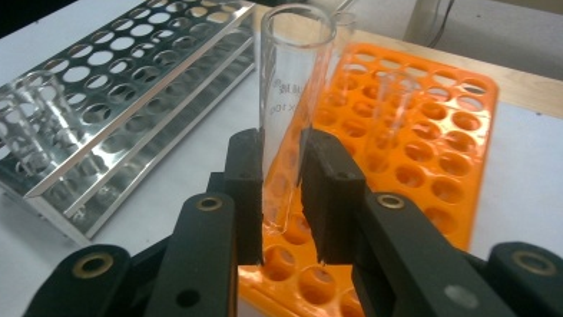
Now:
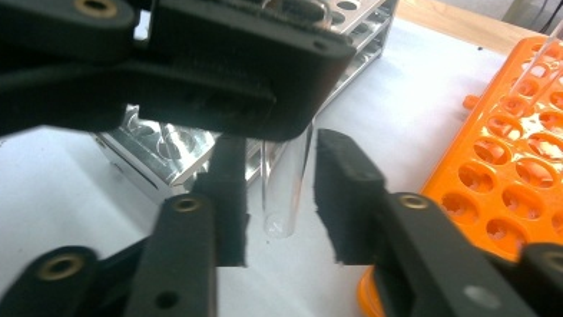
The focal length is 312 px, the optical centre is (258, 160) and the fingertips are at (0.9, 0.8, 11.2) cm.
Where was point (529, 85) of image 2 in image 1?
[350, 82]
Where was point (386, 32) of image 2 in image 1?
[254, 47]
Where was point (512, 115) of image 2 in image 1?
[332, 107]
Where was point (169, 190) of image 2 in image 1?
[26, 201]
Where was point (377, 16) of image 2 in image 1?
[240, 35]
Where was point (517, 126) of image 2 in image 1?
[335, 116]
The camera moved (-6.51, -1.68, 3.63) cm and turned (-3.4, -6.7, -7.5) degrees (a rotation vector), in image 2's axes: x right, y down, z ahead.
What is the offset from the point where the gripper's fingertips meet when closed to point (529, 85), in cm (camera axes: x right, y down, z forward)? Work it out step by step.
In image 1: (350, 82)
Lens distortion: small
Corrected for the turn = (350, 82) rotated by (3.4, 6.7, 7.5) degrees = (405, 74)
Shift in x = 405 - 529 = -124 px
Pixels from centre = 405 - 258 = 147 px
Depth = (focal length * move right - pixels from centre * move ahead) / shift = (312 * (-6.51) - 147 * 3.63) / (-124) = (-2031.12 - 533.61) / (-124) = -2564.73 / (-124) = 20.7 cm
Right of the camera ~ 18.2 cm
Down from the camera ~ -5.0 cm
From the fingertips = (right, down, depth) - fingertips = (18.2, -5.0, 20.7) - (0.9, 0.8, 11.2) = (17.3, -5.8, 9.5) cm
Between the fingers? no
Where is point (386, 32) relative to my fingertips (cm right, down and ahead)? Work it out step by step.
In image 1: (254, 47)
Lens distortion: small
Corrected for the turn = (254, 47) rotated by (3.4, 6.7, 7.5) degrees = (307, 27)
Shift in x = 307 - 386 = -79 px
Pixels from centre = 307 - 258 = 49 px
Depth = (focal length * move right - pixels from centre * move ahead) / shift = (312 * (-6.51) - 49 * 3.63) / (-79) = (-2031.12 - 177.87) / (-79) = -2208.99 / (-79) = 28.0 cm
Right of the camera ~ 11.6 cm
Down from the camera ~ -11.6 cm
From the fingertips = (right, down, depth) - fingertips = (11.6, -11.6, 28.0) - (0.9, 0.8, 11.2) = (10.7, -12.4, 16.8) cm
Between the fingers? no
